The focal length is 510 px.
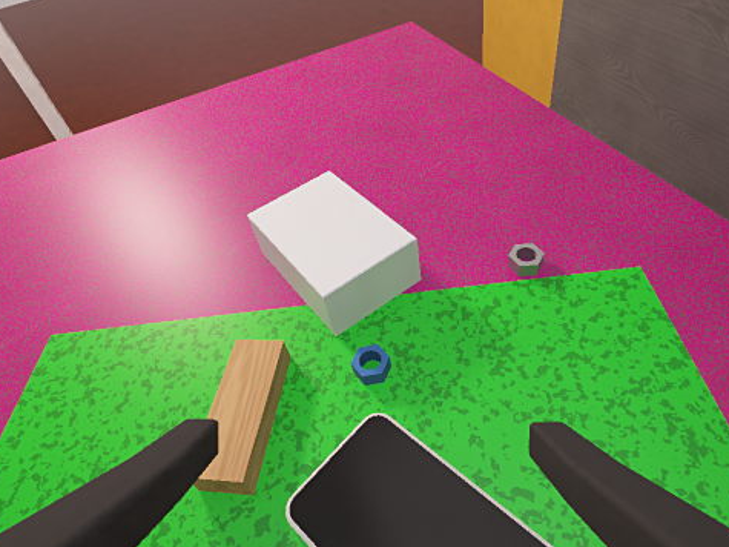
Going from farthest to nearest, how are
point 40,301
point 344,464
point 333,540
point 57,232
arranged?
point 57,232 → point 40,301 → point 344,464 → point 333,540

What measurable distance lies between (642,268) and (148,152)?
1.453 ft

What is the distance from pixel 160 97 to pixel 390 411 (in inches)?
89.50

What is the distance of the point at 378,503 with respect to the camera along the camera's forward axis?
233mm

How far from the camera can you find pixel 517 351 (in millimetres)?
285

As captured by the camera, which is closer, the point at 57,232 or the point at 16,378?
the point at 16,378

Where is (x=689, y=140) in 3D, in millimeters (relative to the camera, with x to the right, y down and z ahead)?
(397, -162, 611)

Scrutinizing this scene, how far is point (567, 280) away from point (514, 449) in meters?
0.117

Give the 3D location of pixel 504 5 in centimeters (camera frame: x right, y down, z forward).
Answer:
(38.7, -74.2, 138.8)

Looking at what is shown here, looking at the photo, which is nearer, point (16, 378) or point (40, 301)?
point (16, 378)

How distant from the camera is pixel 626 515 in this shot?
0.280 ft

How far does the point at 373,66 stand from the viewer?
1.814 feet

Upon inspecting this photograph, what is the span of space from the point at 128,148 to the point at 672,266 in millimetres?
488

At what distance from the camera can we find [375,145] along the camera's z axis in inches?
17.65

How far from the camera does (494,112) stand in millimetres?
455

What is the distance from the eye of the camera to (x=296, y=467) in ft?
0.850

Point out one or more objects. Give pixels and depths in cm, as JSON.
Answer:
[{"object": "nut", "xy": [367, 357], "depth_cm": 29.3}, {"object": "box", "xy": [336, 249], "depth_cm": 30.7}, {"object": "block", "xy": [246, 415], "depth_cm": 26.4}]

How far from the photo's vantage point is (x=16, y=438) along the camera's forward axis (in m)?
0.297
